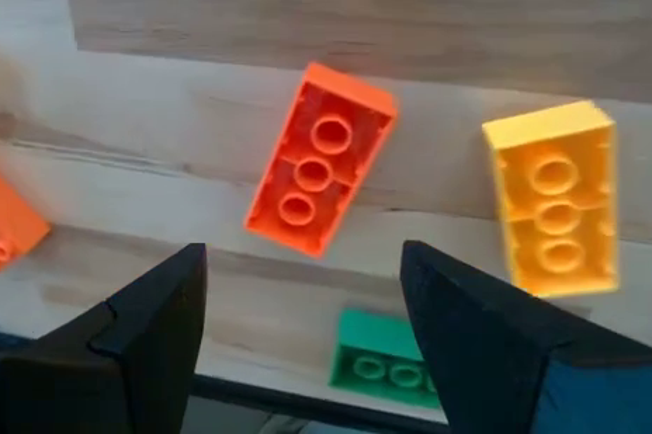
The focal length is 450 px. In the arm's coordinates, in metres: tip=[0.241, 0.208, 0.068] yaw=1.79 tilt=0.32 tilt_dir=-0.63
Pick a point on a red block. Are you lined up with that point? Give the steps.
Red block: at (321, 160)
Going straight down, the gripper lands at: (333, 161)
Error right in the image ≈ -0.004 m
Error up in the image ≈ 0.001 m
Image right, in the arm's axes = (cos(yaw), sin(yaw)) = (cos(1.79), sin(1.79)) = (-0.217, 0.976)
Image up, in the arm's axes = (-sin(yaw), cos(yaw)) = (-0.976, -0.217)
Move = error right × image right + error up × image up = -0.004 × (-0.217, 0.976) + 0.001 × (-0.976, -0.217) = (0.000, -0.004) m
New position = tip + move = (0.241, 0.208) + (0.000, -0.004) = (0.241, 0.204) m
Distance to move = √(0.000² + (-0.004)²) = 0.004 m
Lined up (within 0.02 m)? 0.004 < 0.02, so yes
